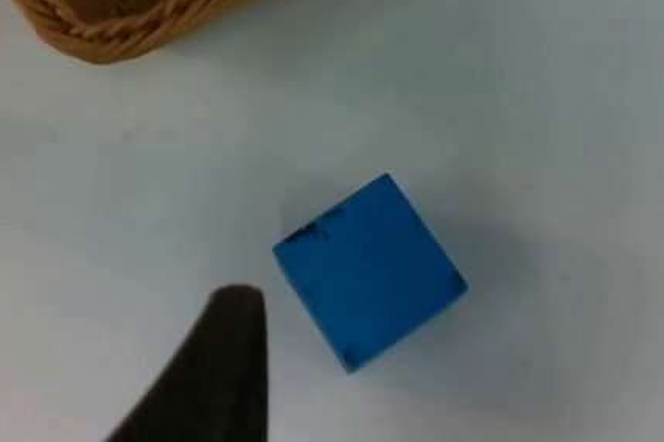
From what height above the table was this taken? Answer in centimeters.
~38.0 cm
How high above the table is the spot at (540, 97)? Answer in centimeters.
~0.0 cm
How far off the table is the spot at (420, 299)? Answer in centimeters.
~5.0 cm
